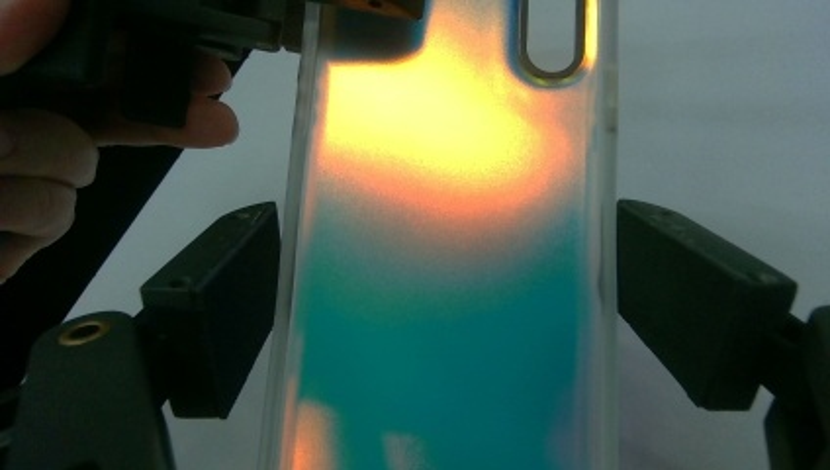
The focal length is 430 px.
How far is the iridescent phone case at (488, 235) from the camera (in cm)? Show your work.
Physical size ≈ 6.5 cm
Endpoints: (284, 235), (611, 235)
Apparent size = 611 - 284 = 327 px
Distance from the camera = focal length · physical size / apparent size = 430 · 6.5 / 327 = 8.5 cm
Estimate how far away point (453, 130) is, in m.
0.086
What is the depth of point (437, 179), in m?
0.085
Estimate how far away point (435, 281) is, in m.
0.082
